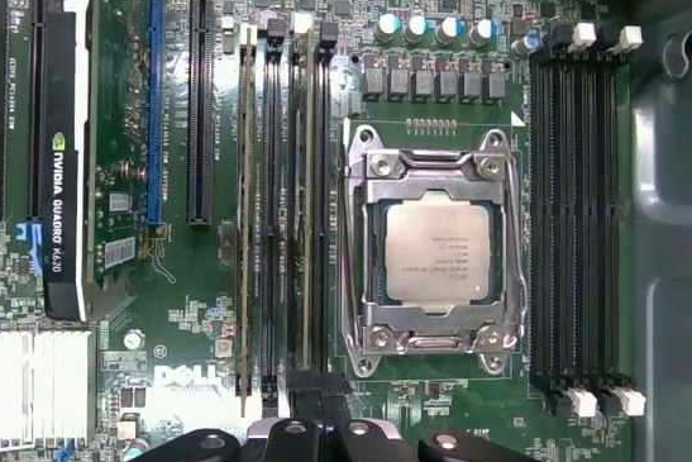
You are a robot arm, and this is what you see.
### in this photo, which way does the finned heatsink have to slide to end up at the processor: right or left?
right

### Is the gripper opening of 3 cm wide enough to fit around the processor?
No

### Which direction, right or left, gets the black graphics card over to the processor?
right

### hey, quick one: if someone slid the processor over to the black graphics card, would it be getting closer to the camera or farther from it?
closer

